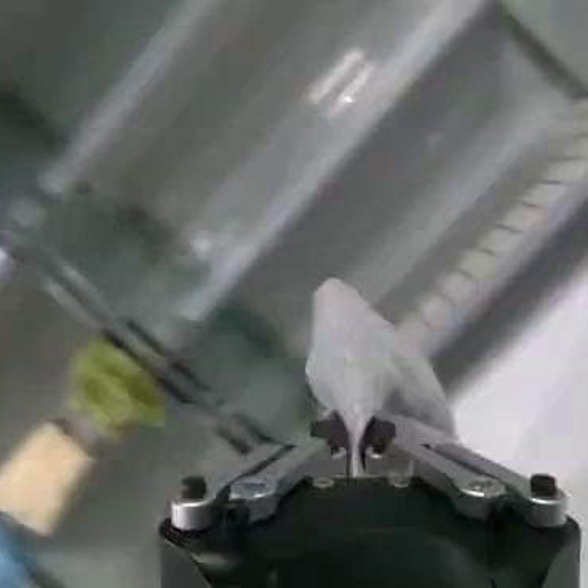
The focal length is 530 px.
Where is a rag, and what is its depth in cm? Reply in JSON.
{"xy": [114, 384], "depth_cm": 98.3}
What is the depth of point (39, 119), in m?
1.26
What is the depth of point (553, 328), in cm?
56.5
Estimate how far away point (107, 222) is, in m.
1.12
